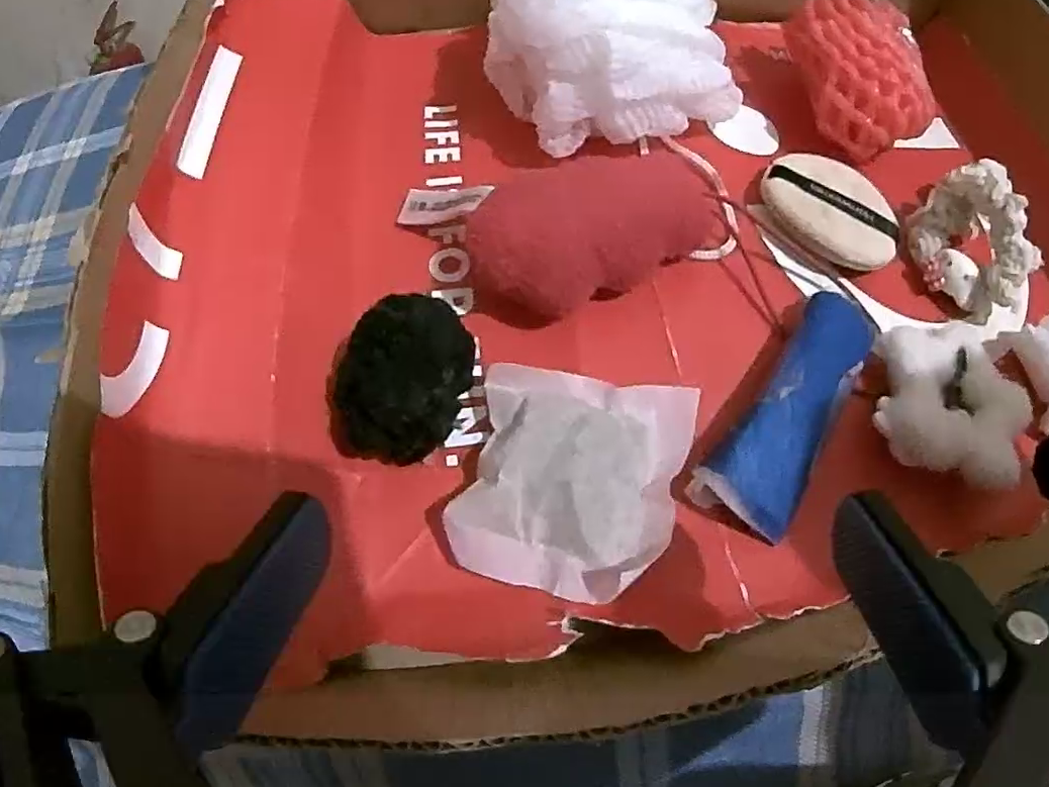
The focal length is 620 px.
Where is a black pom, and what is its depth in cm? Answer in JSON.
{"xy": [401, 378], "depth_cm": 13.7}
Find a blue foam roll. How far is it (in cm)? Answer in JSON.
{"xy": [755, 474], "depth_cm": 14.6}
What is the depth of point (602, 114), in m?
0.192
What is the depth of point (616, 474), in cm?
14.8
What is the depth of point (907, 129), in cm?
20.6
